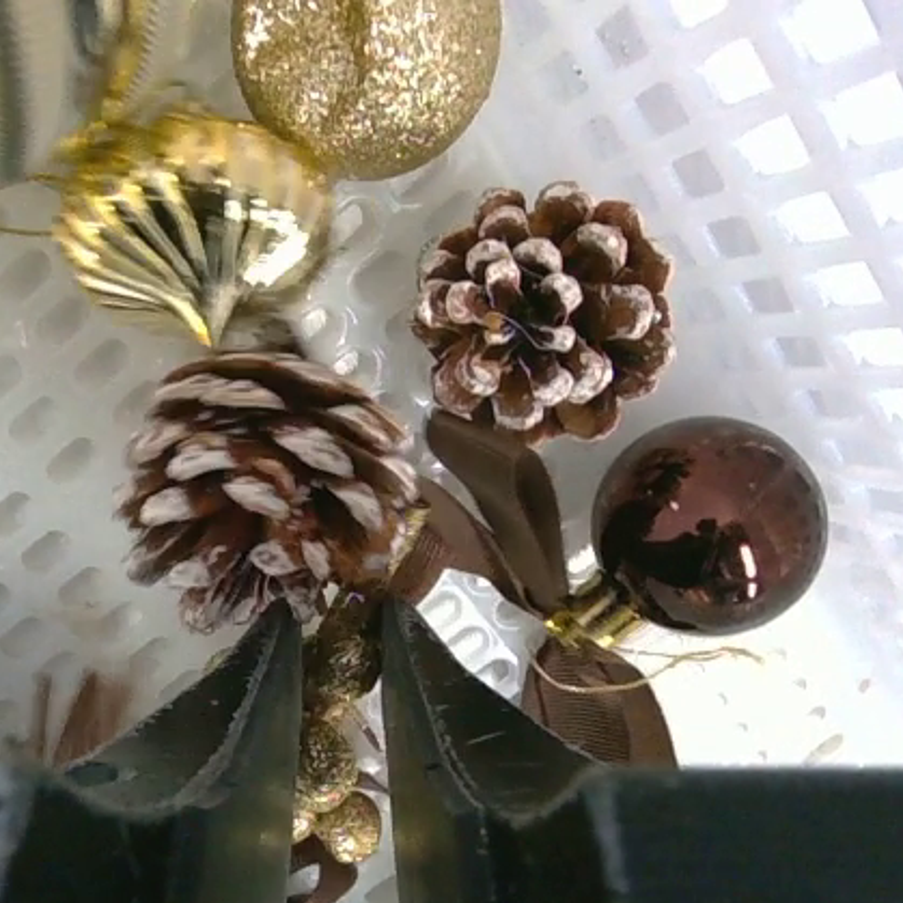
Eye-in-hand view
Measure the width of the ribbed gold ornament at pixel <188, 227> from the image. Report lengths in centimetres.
3.5 centimetres
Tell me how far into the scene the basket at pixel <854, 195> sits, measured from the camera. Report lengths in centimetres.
10.1 centimetres
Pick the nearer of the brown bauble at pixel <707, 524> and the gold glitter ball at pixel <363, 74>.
the gold glitter ball
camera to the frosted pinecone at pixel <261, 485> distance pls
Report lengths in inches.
4.4 inches
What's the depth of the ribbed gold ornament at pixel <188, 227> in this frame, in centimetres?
10.9 centimetres
